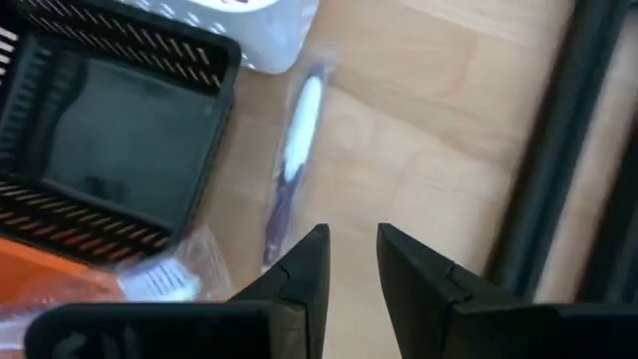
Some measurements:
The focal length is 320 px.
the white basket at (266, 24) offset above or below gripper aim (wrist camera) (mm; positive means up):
+67
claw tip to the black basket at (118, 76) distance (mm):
168
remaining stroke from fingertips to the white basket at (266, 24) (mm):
26
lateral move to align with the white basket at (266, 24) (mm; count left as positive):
+29
